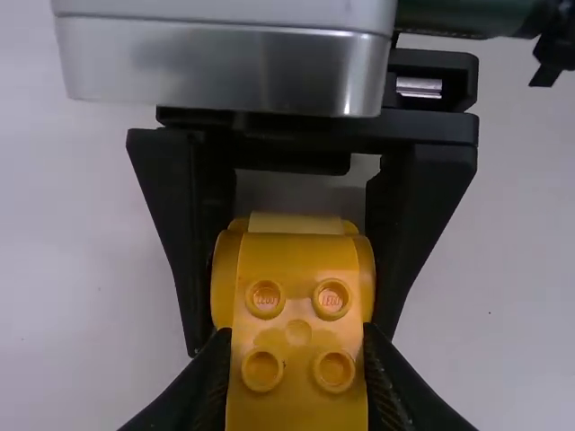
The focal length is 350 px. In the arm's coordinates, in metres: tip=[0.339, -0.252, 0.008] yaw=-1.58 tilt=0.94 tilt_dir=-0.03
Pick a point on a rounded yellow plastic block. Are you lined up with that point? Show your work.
Rounded yellow plastic block: pixel (292, 292)
Spot straight below the gripper: (297, 346)
Error right in the picture ≈ -0.001 m
Error up in the picture ≈ 0.012 m
Picture right, in the arm's axes = (cos(yaw), sin(yaw)) = (cos(-1.58), sin(-1.58)) = (-0.009, -1.000)
Picture up, in the arm's axes = (-sin(yaw), cos(yaw)) = (1.000, -0.009)
Move = error right · picture right + error up · picture up = -0.001 · (-0.009, -1.000) + 0.012 · (1.000, -0.009) = (0.012, 0.001) m
Goal = tip + move = (0.339, -0.252) + (0.012, 0.001) = (0.351, -0.251) m
Length of the move = √(0.012² + 0.001²) = 0.012 m
Lined up (within 0.02 m)? 0.012 < 0.02, so yes
